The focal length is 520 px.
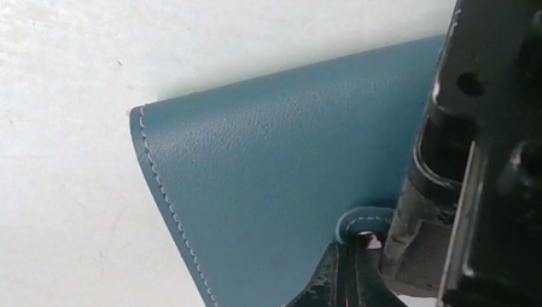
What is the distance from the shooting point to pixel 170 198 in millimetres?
139

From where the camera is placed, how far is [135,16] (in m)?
0.136

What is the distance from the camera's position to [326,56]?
0.460ft

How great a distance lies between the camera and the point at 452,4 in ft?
0.436

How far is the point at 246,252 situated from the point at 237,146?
33mm

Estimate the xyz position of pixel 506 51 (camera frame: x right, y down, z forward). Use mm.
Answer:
(28, -12, 60)

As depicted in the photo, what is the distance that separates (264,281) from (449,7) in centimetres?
9.2

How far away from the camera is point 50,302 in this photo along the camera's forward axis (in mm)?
182

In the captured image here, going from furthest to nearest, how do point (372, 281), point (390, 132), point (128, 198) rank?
point (128, 198), point (390, 132), point (372, 281)

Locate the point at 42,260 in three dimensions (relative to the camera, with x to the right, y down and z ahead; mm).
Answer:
(-71, 34, 173)

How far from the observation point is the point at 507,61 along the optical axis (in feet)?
0.194

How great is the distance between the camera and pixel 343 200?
0.143 meters

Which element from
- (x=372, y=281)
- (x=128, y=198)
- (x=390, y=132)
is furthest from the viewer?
(x=128, y=198)

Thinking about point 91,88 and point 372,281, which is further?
point 91,88

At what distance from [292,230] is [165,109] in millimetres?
46

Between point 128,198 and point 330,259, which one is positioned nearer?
point 330,259

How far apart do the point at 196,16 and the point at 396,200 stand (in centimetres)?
7.1

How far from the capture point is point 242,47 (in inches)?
5.49

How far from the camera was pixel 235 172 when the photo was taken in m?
0.137

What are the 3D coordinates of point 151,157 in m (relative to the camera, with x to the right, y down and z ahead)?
(-0.029, 0.001, 0.134)

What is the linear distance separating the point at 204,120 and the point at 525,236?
9.6cm

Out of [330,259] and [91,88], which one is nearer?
[330,259]

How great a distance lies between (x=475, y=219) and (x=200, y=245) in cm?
10.8
